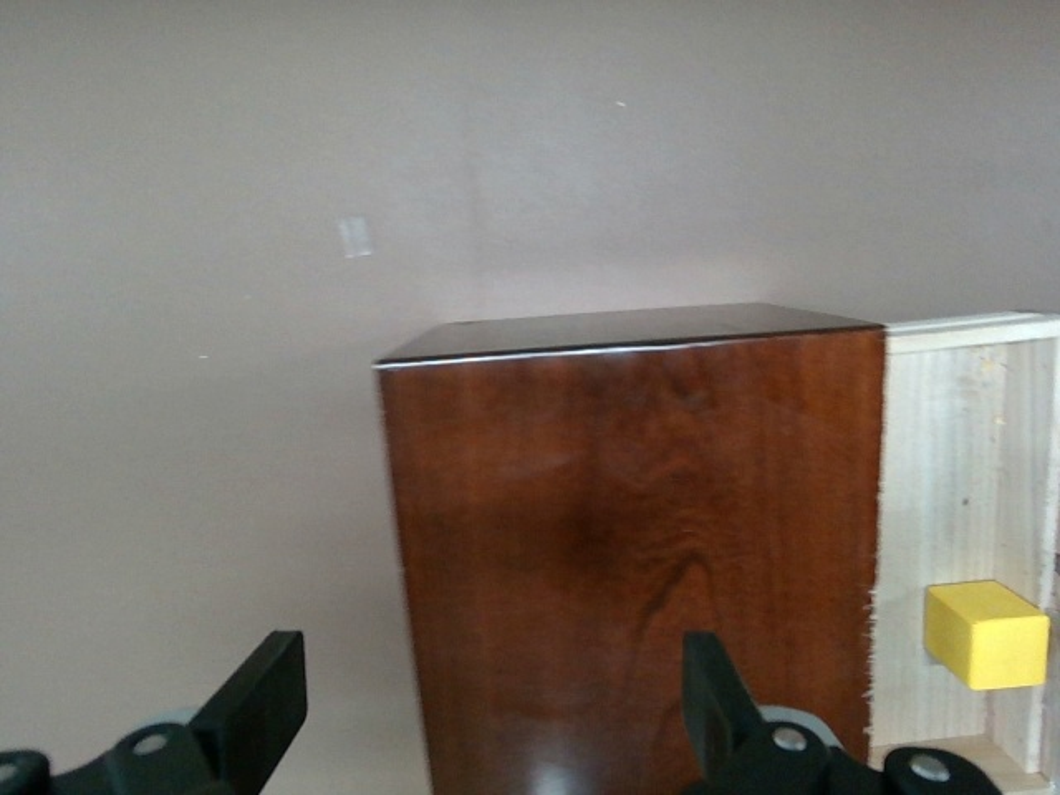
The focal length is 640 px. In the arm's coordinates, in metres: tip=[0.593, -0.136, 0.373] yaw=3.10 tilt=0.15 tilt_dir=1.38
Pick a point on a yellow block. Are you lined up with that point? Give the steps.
Yellow block: at (984, 633)
Going straight down, the gripper lands at: (521, 450)
Offset right in the picture ≈ 0.284 m
Offset up in the picture ≈ -0.139 m
Picture right, in the arm's axes = (cos(yaw), sin(yaw)) = (cos(3.10), sin(3.10)) = (-0.999, 0.042)
Picture up, in the arm's axes = (-sin(yaw), cos(yaw)) = (-0.042, -0.999)
Move = offset right × picture right + offset up × picture up = 0.284 × (-0.999, 0.042) + (-0.139) × (-0.042, -0.999) = (-0.278, 0.151) m
New position = tip + move = (0.593, -0.136) + (-0.278, 0.151) = (0.315, 0.015) m
Distance to move = √((-0.278)² + 0.151²) = 0.316 m
Lined up (within 0.02 m)? 0.316 ≥ 0.02, so no
